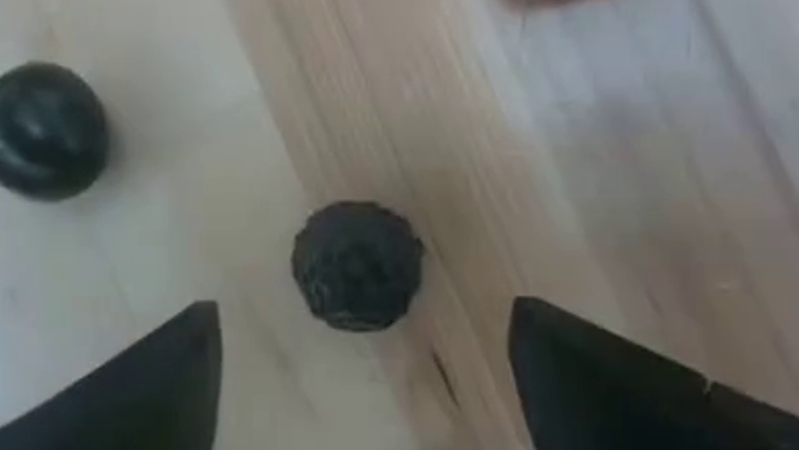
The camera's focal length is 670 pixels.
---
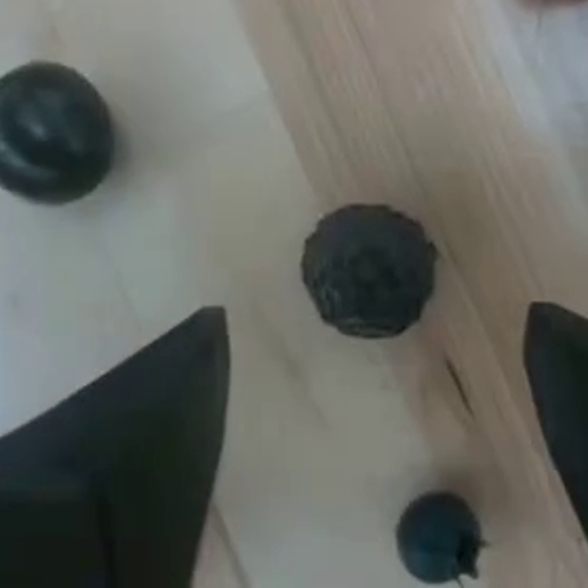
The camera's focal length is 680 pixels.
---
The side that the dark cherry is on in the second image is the left.
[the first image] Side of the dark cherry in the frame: left.
